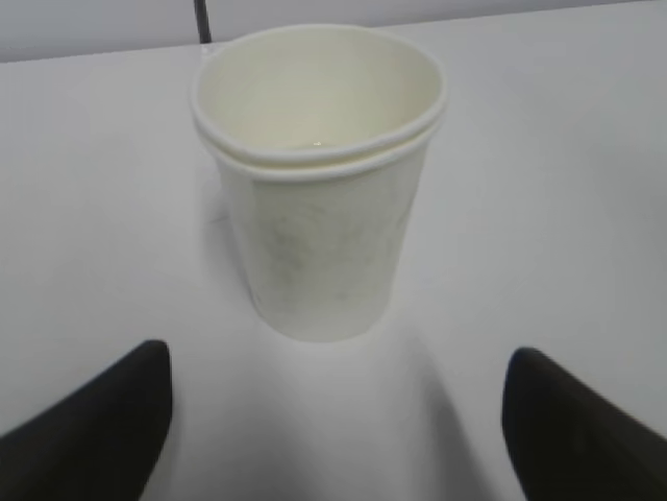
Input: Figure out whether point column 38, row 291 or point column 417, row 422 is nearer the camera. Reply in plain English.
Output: The nearer one is point column 417, row 422.
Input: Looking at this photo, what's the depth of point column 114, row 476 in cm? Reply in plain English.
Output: It's 8.3 cm away.
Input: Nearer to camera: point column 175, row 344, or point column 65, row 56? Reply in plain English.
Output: It looks like point column 175, row 344 is nearer.
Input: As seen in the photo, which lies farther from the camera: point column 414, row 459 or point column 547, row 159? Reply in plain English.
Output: Point column 547, row 159 is farther.
